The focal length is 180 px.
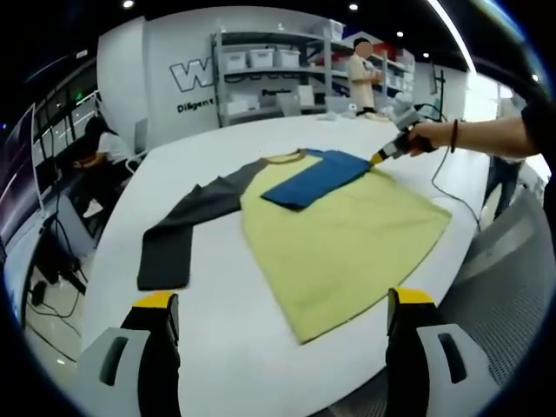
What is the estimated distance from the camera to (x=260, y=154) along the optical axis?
0.550 m

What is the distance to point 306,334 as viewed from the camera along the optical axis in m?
0.149

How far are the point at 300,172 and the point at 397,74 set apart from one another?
4431mm

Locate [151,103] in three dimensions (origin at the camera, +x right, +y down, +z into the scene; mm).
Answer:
(-1761, -1413, 1730)

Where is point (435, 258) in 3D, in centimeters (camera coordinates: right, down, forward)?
(23.1, 7.5, 19.7)

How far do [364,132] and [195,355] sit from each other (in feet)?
3.153

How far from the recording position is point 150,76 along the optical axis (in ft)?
4.958

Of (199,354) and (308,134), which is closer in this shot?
(199,354)

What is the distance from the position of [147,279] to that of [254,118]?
259.7 cm

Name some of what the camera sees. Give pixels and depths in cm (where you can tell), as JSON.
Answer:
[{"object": "shirt", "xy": [347, 244], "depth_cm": 24.0}, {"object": "large white worktop", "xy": [261, 347], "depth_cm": 14.0}, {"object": "white wall", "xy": [165, 53]}]

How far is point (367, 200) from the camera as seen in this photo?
32.1 centimetres

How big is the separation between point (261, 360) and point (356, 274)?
14.4 centimetres

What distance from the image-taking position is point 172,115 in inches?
78.19

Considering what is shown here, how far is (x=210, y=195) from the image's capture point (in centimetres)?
35.5

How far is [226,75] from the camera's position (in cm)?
178.4

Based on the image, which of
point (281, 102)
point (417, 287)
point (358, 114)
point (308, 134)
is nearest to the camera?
point (417, 287)

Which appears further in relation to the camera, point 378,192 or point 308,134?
point 308,134

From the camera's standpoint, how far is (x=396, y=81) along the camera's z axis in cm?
267.5
